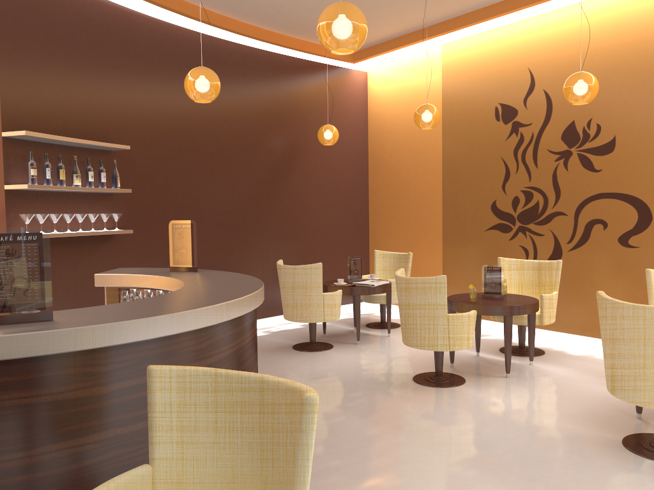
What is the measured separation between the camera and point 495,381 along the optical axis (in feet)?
16.9

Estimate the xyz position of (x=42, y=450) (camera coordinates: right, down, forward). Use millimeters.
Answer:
(-1173, 846, 2334)

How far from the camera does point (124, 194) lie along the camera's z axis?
6.11 m

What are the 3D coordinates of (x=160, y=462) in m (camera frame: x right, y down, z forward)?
(-0.59, 0.77, 2.01)

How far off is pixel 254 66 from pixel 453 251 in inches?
146

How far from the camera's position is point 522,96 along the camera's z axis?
22.8ft

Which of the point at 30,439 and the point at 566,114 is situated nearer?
the point at 30,439

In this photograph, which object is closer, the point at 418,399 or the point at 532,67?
the point at 418,399

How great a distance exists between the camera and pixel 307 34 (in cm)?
773

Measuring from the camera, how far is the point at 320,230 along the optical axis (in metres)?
8.56

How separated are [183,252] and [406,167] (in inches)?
187

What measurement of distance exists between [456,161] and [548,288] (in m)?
2.33

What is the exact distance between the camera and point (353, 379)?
17.3ft

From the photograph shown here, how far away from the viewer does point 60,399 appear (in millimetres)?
2362

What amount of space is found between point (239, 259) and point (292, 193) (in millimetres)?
1324

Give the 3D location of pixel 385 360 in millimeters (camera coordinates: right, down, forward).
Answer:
(612, 1213, 5928)

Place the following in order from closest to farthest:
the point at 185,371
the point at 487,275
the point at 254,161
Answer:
the point at 185,371 < the point at 487,275 < the point at 254,161

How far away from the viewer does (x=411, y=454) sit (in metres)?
3.63

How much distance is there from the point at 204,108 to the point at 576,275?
16.0 ft

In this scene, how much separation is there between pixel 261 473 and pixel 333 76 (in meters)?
7.46

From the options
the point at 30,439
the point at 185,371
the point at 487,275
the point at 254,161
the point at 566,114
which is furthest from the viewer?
the point at 254,161

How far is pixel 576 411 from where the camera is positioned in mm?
4356

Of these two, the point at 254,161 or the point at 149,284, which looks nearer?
the point at 149,284
